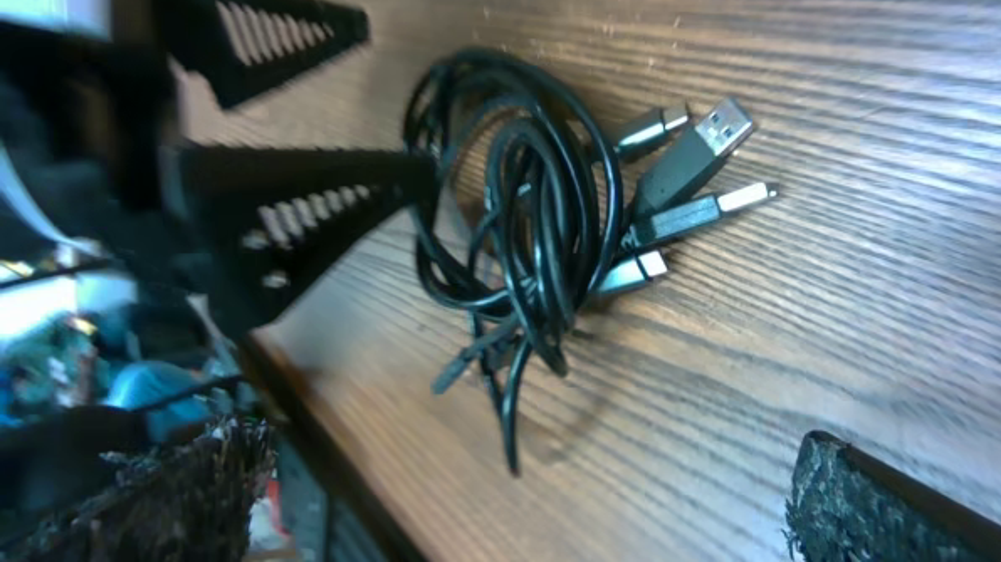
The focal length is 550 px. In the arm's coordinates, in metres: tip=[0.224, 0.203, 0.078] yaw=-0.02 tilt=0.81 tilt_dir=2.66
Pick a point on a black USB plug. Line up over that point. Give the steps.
Black USB plug: at (696, 156)
Spot straight below the gripper: (748, 353)
Error right in the picture ≈ -0.015 m
Error up in the picture ≈ 0.058 m
Picture right, in the arm's axes = (cos(yaw), sin(yaw)) = (cos(-0.02), sin(-0.02)) = (1.000, -0.020)
Picture up, in the arm's axes = (-sin(yaw), cos(yaw)) = (0.020, 1.000)
Move = error right * picture right + error up * picture up = -0.015 * (1.000, -0.020) + 0.058 * (0.020, 1.000) = (-0.014, 0.058) m
Goal = tip + move = (0.224, 0.203) + (-0.014, 0.058) = (0.210, 0.261) m
Length of the move = sqrt((-0.014)^2 + 0.058^2) = 0.060 m
Lined up before moving (within 0.02 m)? 0.060 >= 0.02, so no
